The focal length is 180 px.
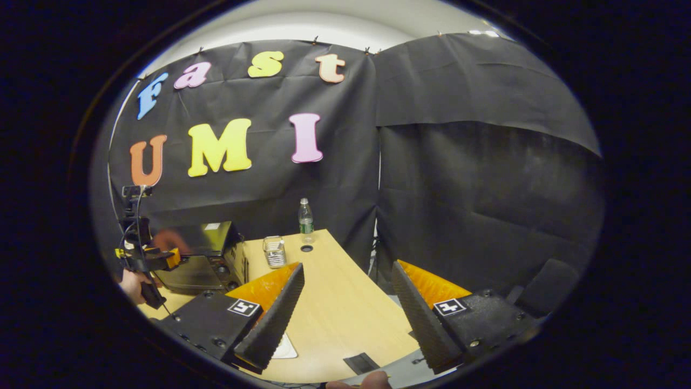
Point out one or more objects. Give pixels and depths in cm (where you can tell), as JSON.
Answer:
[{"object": "bench", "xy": [346, 302], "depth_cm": 41.1}, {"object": "oven", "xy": [203, 254], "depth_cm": 30.1}, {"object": "white plate", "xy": [284, 349]}, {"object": "wire basket", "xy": [273, 251]}]

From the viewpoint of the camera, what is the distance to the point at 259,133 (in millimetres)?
759

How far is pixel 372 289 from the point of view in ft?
1.527

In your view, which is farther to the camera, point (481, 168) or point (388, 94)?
point (388, 94)

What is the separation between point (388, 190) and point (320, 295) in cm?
81.6

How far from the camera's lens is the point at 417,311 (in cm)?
7.7

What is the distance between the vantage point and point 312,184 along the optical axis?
3.110ft

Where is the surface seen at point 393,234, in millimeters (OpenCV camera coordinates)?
(297, 265, 1069)

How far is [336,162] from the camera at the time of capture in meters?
1.000

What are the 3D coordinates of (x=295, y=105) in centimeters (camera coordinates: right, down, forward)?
(-28.6, -58.6, 81.9)

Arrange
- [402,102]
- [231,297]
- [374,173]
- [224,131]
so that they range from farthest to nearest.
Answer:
1. [374,173]
2. [402,102]
3. [224,131]
4. [231,297]

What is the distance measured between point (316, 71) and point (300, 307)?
1339 mm

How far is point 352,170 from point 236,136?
2.321 feet

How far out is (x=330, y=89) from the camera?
888 millimetres

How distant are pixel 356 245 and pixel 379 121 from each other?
3.222ft

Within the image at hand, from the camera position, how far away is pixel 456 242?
67.5cm

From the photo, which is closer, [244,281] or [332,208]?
[244,281]

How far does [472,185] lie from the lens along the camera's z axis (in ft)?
1.944
